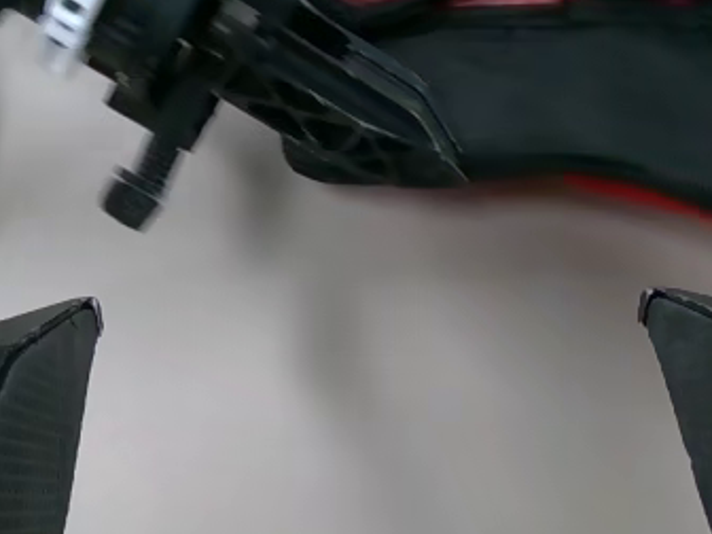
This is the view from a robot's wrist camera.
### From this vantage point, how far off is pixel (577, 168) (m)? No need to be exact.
Somewhere near 0.26m.

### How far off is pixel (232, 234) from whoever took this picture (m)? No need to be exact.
It's about 0.26m away.

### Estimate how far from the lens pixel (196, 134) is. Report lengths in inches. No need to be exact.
Roughly 8in.

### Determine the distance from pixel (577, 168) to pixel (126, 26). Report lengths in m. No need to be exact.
approx 0.14m

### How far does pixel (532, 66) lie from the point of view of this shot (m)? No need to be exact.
0.27m, roughly.

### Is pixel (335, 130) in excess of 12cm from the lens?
yes

